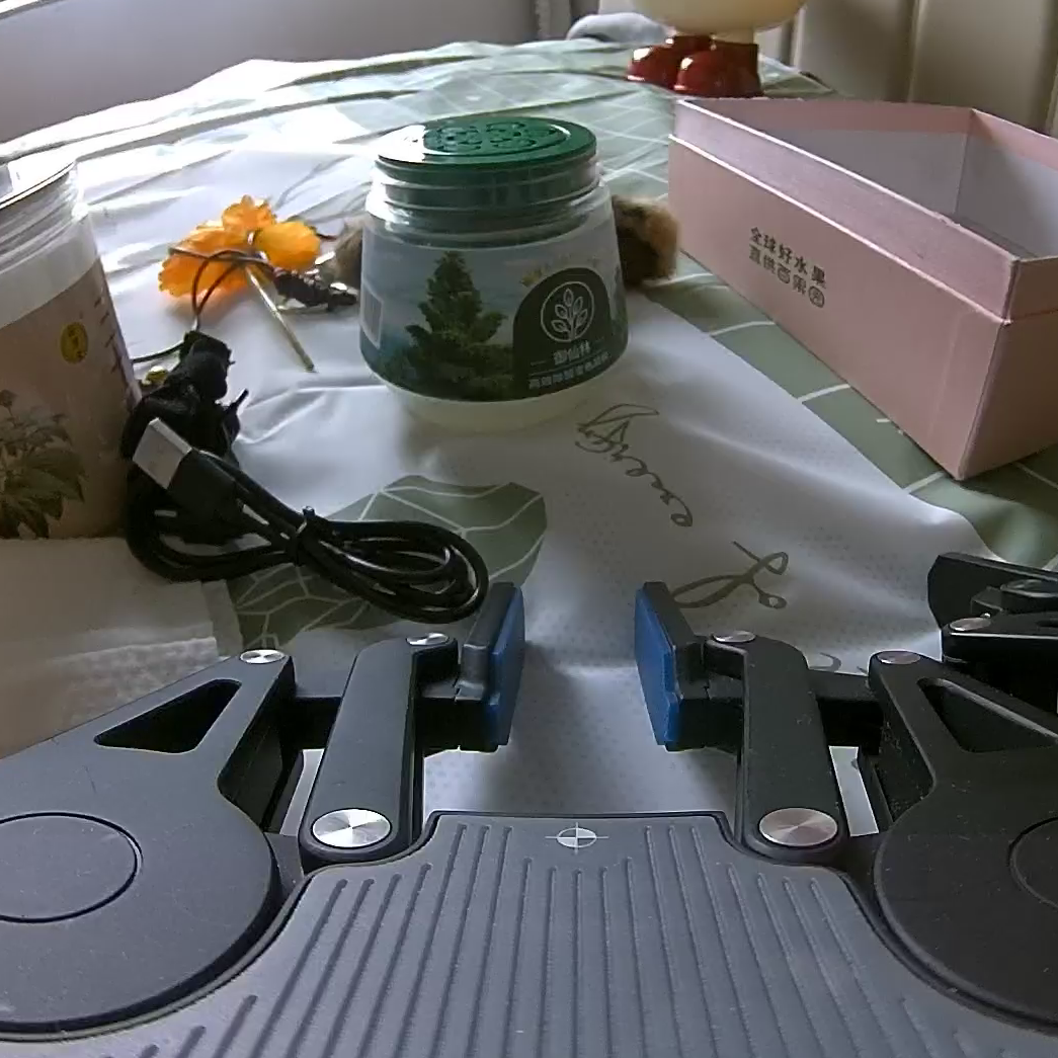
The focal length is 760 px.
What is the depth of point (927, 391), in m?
0.205
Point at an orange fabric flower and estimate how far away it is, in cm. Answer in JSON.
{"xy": [248, 254], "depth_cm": 30.1}
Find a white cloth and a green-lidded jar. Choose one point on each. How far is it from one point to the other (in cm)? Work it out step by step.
White cloth: at (673, 487), depth ≈ 19.9 cm
Green-lidded jar: at (496, 274), depth ≈ 19.6 cm
Offset in the image plane ≈ 7.3 cm
Depth offset = 19.9 - 19.6 = 0.3 cm
Straight-line distance = sqrt(offset in the image plane^2 + depth offset^2) = sqrt(7.3^2 + 0.3^2) = 7.3 cm
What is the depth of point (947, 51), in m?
0.636
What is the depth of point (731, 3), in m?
0.677
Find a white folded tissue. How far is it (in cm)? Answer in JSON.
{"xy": [5, 659], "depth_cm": 13.6}
